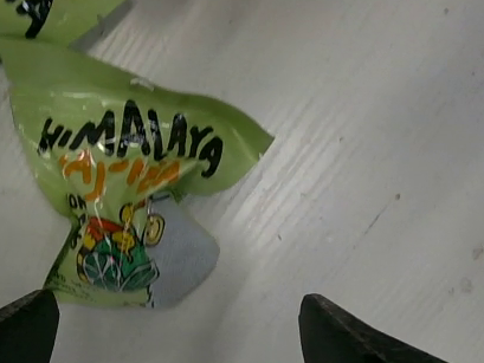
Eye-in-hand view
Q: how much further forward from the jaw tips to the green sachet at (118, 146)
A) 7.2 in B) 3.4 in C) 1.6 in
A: C) 1.6 in
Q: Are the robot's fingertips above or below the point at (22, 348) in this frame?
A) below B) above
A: B) above
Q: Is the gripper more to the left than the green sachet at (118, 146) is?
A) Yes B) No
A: B) No
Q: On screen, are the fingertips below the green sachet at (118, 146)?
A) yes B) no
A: A) yes
